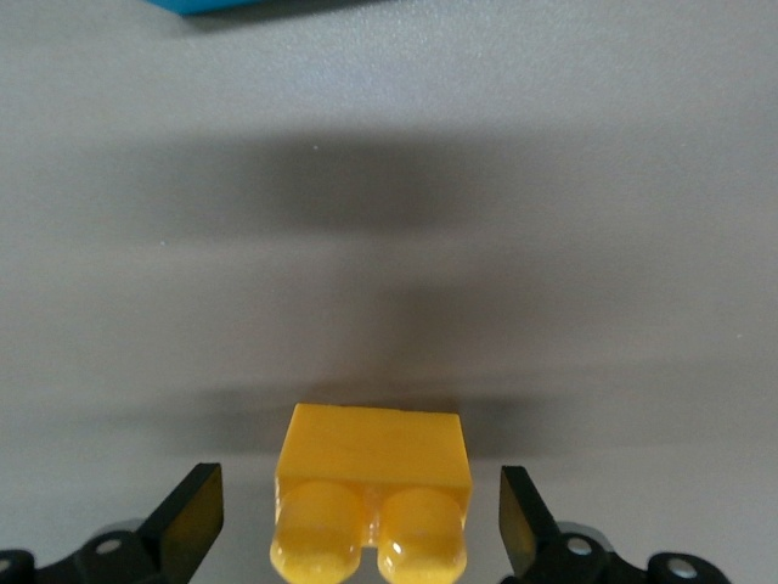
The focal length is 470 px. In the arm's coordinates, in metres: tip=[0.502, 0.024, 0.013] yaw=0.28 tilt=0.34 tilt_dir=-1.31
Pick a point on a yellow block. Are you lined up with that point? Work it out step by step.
Yellow block: at (371, 493)
Going straight down, the gripper lands at: (363, 475)
Offset right in the picture ≈ 0.004 m
Offset up in the picture ≈ 0.009 m, ignoring height (the point only appears below the landing spot because of the viewpoint)
Picture right, in the arm's axes = (cos(yaw), sin(yaw)) = (cos(0.28), sin(0.28)) = (0.961, 0.276)
Picture up, in the arm's axes = (-sin(yaw), cos(yaw)) = (-0.276, 0.961)
Move = offset right × picture right + offset up × picture up = 0.004 × (0.961, 0.276) + 0.009 × (-0.276, 0.961) = (0.001, 0.010) m
New position = tip + move = (0.502, 0.024) + (0.001, 0.010) = (0.503, 0.034) m
Length of the move = √(0.001² + 0.010²) = 0.010 m
Lined up (within 0.02 m)? 0.010 < 0.02, so yes
